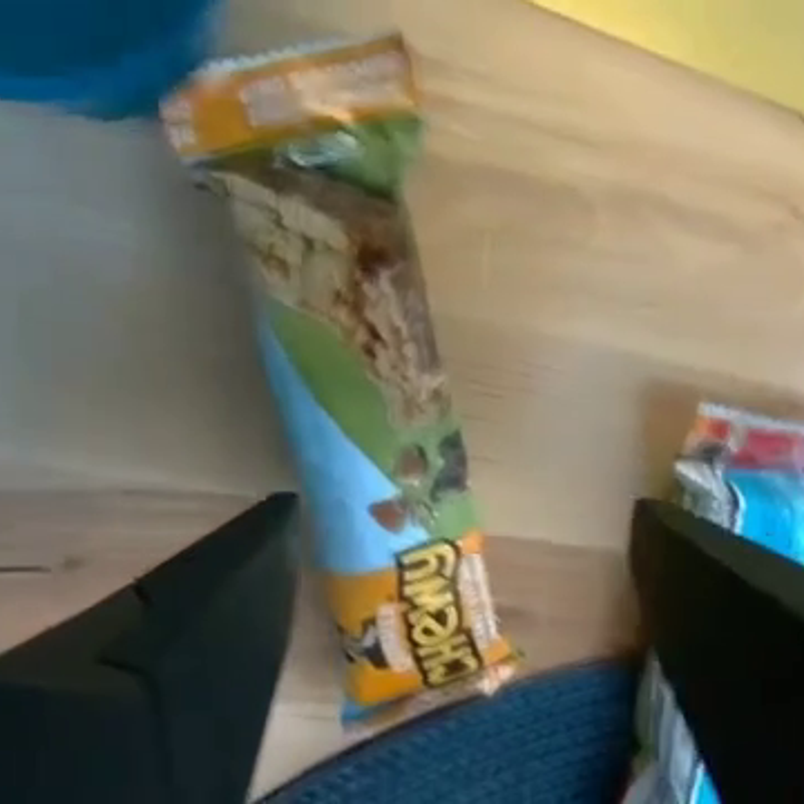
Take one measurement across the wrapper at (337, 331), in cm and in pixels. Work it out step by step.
Physical size ≈ 12.1 cm
Edge pixels: (279, 52), (414, 695)
Size in the image = √((414 - 279)² + (695 - 52)²) = 657 px
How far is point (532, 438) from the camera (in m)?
0.153
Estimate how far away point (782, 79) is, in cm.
14.1
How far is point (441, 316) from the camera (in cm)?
14.2
